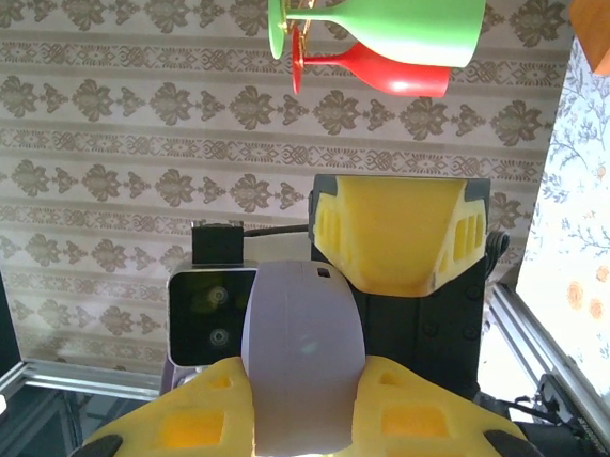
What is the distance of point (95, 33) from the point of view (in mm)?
651

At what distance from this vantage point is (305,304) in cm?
9.1

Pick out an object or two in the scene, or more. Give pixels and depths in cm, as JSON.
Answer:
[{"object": "case", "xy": [303, 355], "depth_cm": 8.5}]

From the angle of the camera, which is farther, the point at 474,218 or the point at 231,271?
the point at 231,271

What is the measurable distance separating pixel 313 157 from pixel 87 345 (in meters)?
0.616

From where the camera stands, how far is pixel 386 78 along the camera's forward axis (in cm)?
45.7

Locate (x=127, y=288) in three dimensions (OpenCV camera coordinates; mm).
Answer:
(-344, 117, 799)

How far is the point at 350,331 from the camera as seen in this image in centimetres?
8.9

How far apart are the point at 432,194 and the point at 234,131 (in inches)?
23.90

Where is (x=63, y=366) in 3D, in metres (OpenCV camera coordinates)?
(-0.517, 0.296, 0.877)

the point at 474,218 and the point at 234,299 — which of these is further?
the point at 234,299

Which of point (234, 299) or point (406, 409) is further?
point (234, 299)

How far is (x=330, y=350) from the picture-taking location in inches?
3.38

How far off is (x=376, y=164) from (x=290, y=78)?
19.2cm

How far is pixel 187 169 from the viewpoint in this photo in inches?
27.90

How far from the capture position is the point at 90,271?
0.795m

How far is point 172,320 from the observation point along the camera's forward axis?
168 millimetres

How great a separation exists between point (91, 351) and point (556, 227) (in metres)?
0.873
